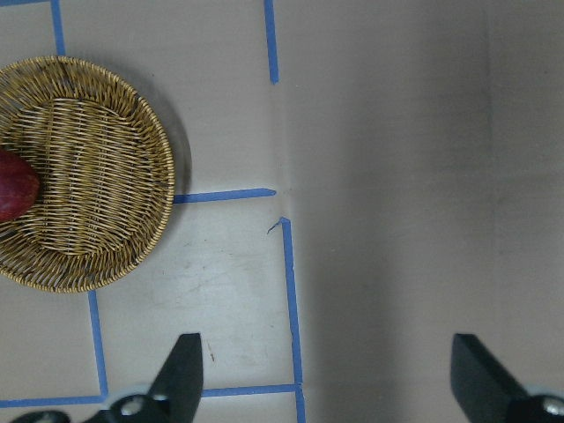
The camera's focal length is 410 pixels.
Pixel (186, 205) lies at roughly 18.6 inches from the camera.
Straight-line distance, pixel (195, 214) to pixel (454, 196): 11.6 inches.
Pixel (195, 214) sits 18.6 inches from the camera.
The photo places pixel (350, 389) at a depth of 19.4 inches.
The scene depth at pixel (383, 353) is 19.2 inches.
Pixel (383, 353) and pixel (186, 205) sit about 11.4 inches from each other.
